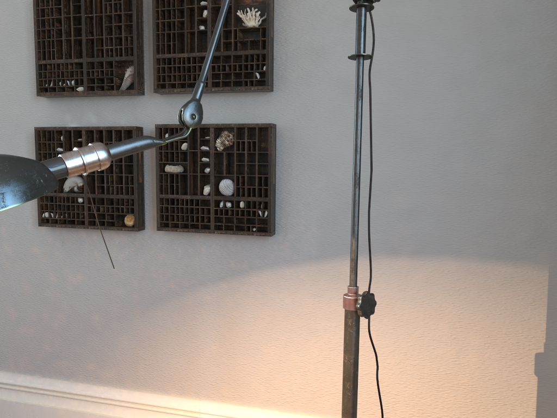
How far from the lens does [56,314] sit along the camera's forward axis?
2.09m

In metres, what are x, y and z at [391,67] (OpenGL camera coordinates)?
(0.40, 0.49, -1.70)

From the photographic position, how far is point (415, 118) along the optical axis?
1690mm

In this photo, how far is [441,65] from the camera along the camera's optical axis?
1.66m

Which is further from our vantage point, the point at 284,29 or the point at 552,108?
the point at 284,29

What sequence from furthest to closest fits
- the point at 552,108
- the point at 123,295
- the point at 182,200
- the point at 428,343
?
the point at 123,295 → the point at 182,200 → the point at 428,343 → the point at 552,108

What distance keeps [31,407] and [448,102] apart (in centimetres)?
211

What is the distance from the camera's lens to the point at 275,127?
1781 millimetres

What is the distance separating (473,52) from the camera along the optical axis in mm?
1635

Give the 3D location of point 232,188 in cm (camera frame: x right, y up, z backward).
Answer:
(-17, 7, -181)

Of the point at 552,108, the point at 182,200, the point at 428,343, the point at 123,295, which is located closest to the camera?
the point at 552,108

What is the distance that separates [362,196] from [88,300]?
1.23m

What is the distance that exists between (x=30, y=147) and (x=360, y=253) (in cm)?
147

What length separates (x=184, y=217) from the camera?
190 centimetres

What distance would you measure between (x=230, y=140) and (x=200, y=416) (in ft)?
3.58

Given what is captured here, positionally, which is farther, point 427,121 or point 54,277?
point 54,277

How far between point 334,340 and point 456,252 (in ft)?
1.78

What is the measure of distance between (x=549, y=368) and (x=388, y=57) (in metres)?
1.19

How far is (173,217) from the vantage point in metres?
1.90

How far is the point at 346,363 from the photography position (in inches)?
38.8

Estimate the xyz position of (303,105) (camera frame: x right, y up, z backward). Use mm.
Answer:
(94, 370, -1787)

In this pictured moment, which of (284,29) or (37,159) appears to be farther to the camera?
(37,159)

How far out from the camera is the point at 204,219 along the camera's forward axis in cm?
184
